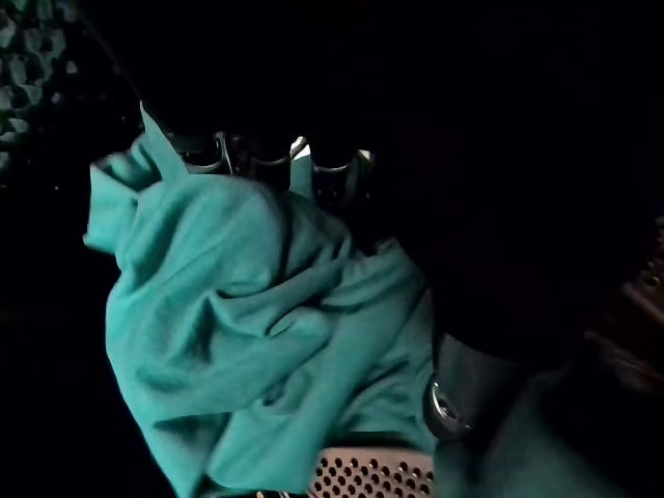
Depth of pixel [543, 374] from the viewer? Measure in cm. Its depth is about 5.6 centimeters.
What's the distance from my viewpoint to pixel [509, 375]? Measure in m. Depth: 0.055 meters.
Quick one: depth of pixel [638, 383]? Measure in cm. It's 5.9 centimeters away.
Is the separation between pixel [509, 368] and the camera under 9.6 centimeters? Yes
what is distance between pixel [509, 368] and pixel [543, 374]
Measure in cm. The distance is about 0.6 centimeters.
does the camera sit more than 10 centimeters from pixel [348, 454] No
